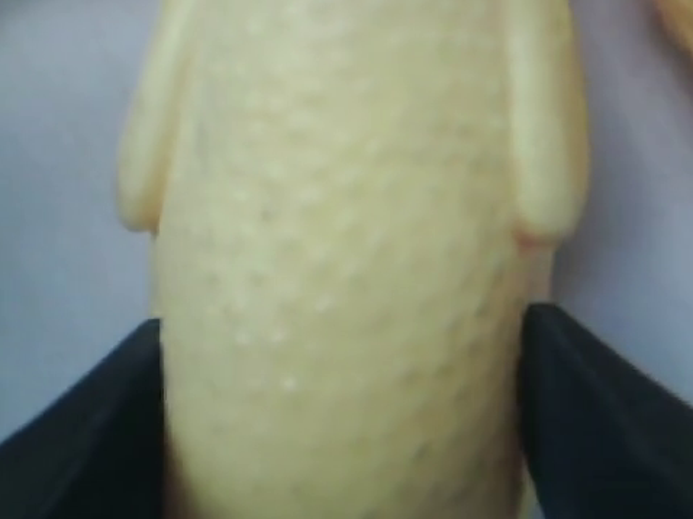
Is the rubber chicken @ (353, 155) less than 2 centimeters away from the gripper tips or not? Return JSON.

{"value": false}

